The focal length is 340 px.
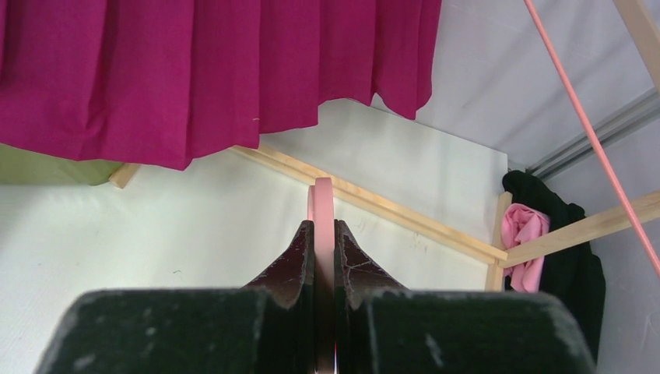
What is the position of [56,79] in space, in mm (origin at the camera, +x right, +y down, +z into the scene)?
(-227, -90, 278)

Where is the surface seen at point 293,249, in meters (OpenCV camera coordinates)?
(-0.011, 0.019, 0.106)

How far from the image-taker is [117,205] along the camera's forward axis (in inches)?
19.05

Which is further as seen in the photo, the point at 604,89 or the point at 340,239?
the point at 604,89

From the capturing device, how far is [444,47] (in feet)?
1.684

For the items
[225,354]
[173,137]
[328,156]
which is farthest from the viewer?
[328,156]

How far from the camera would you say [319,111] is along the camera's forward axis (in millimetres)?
626

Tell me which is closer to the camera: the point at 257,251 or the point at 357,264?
the point at 357,264

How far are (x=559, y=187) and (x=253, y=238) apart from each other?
577mm

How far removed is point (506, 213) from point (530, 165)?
7.97 inches

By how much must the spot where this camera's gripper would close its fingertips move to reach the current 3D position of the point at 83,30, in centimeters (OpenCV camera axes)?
(-18.5, -13.7, 10.4)

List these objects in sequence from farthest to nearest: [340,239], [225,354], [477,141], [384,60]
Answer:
[477,141], [384,60], [340,239], [225,354]

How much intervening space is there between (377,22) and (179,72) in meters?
0.231

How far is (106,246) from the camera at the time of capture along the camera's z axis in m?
0.458

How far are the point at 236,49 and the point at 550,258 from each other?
0.504 m

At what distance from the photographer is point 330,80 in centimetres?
43.8

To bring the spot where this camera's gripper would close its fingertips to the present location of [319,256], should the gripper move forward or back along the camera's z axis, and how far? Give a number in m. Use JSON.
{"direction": "back", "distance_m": 0.050}

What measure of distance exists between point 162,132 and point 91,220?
222 mm

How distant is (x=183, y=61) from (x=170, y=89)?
33mm

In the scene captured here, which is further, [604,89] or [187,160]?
[604,89]

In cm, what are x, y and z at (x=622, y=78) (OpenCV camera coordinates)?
(42.8, -16.0, 48.6)

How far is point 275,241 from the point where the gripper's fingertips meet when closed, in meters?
0.372

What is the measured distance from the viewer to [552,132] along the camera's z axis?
60.4cm

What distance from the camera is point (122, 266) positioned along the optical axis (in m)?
0.452

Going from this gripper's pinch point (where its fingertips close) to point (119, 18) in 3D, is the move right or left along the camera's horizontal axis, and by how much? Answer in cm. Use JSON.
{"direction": "left", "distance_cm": 16.0}

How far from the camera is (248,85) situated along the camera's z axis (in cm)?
35.6

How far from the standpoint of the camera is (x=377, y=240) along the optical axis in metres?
0.540
